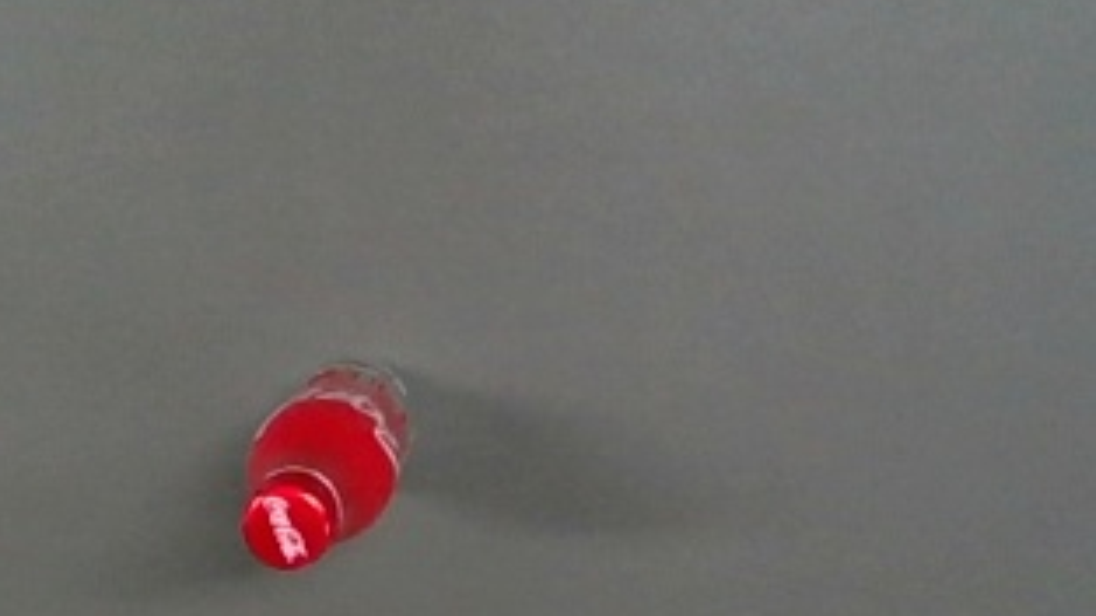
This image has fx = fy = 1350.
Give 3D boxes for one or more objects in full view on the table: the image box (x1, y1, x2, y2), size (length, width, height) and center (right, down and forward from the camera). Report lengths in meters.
red soda bottle: [242, 364, 410, 570], [0.044, 0.044, 0.182], [-0.076, 0.047, 0.494] m

